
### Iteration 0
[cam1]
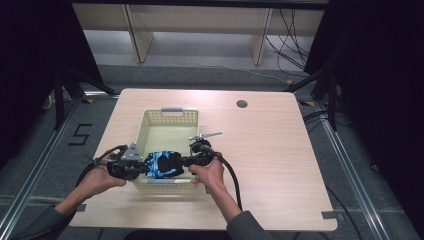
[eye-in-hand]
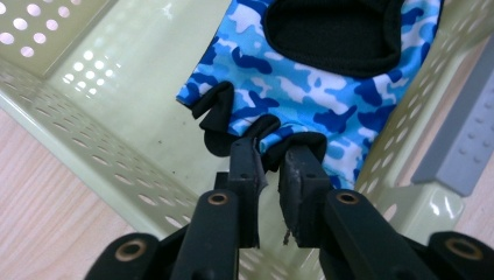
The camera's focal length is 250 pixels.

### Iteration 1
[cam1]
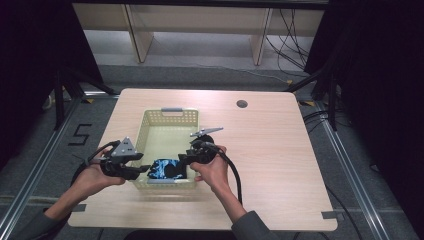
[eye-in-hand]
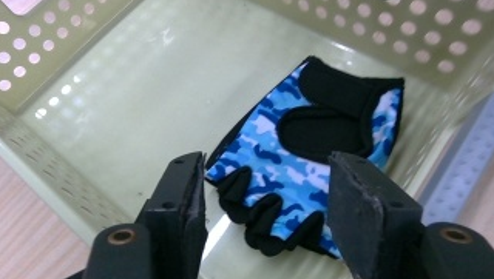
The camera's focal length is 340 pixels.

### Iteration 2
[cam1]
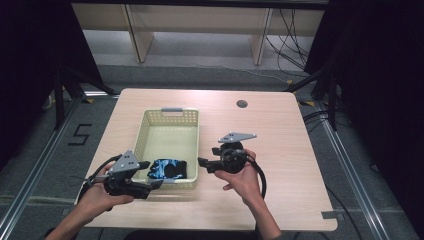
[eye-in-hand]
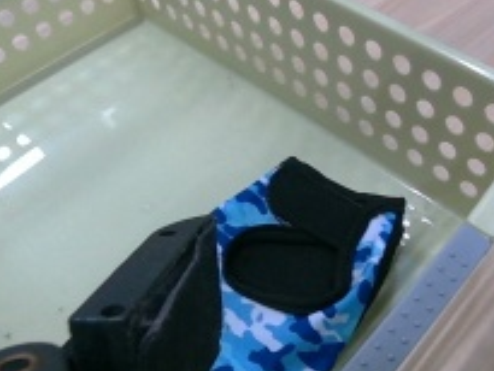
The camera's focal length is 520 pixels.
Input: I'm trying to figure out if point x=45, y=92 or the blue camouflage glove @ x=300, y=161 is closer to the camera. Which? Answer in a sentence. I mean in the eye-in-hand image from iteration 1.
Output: Out of point x=45, y=92 and the blue camouflage glove @ x=300, y=161, closest to the camera is the blue camouflage glove @ x=300, y=161.
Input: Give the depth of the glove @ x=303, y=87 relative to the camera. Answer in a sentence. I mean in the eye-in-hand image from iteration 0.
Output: Seen from the camera, the glove @ x=303, y=87 lies at a depth of 97 mm.
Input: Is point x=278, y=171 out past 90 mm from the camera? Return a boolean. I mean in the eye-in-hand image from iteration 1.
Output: true
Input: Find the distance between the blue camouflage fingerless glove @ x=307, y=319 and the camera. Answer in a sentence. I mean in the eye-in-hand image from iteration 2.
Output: The blue camouflage fingerless glove @ x=307, y=319 has a depth from the camera of 193 mm.
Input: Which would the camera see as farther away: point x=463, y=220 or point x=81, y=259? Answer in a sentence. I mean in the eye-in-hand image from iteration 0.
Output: Of point x=463, y=220 and point x=81, y=259, the camera is farther from point x=81, y=259.
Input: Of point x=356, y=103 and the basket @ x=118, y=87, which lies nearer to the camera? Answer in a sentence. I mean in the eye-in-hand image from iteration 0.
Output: For point x=356, y=103 versus the basket @ x=118, y=87, closer to the camera is point x=356, y=103.
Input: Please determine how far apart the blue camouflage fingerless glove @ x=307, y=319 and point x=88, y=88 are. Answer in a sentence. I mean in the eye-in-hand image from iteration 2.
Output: The real-world distance between the blue camouflage fingerless glove @ x=307, y=319 and point x=88, y=88 is approximately 211 mm.
